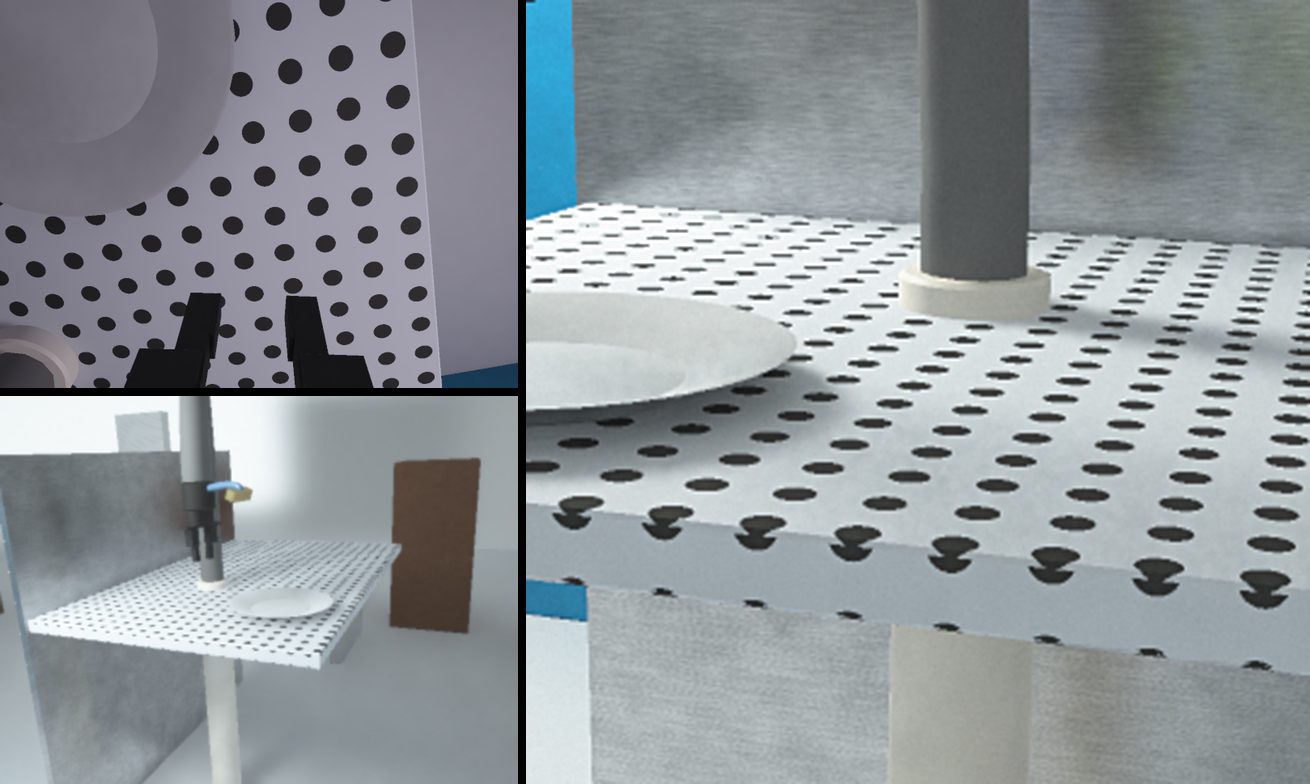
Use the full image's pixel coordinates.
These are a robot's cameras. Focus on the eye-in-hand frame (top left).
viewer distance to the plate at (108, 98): 0.257 metres
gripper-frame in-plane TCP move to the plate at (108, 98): 0.105 metres left; 0.070 metres up
